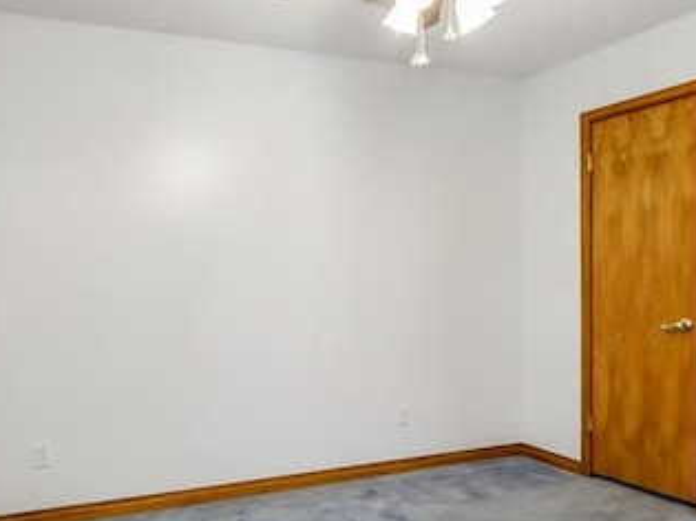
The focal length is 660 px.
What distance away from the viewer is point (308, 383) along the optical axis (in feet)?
12.0

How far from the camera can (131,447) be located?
3.14 meters

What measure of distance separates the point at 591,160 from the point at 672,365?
47.9 inches

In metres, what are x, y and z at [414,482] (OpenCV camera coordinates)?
(0.35, 1.25, 3.74)

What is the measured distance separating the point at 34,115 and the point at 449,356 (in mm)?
2731

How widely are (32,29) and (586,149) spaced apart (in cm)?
308

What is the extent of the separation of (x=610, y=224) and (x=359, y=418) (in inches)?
70.0

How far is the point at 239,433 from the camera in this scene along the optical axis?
344 centimetres

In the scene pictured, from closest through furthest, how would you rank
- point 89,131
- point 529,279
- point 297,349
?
point 89,131 → point 297,349 → point 529,279

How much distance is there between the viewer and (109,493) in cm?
307

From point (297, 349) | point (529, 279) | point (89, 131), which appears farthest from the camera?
point (529, 279)

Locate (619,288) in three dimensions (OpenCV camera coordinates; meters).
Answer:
(1.46, 0.16, 3.86)

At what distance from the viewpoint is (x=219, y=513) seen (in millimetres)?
3148

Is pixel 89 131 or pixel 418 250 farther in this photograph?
pixel 418 250

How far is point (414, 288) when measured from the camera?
4037mm

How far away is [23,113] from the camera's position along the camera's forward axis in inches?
115

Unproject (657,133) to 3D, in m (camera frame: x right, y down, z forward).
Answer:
(1.57, -0.65, 3.69)

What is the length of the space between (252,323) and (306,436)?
0.71 meters

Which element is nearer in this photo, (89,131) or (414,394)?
(89,131)

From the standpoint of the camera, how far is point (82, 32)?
10.1 feet

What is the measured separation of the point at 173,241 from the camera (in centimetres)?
328

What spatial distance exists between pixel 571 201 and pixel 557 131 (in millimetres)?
448

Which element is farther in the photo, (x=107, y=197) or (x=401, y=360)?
(x=401, y=360)
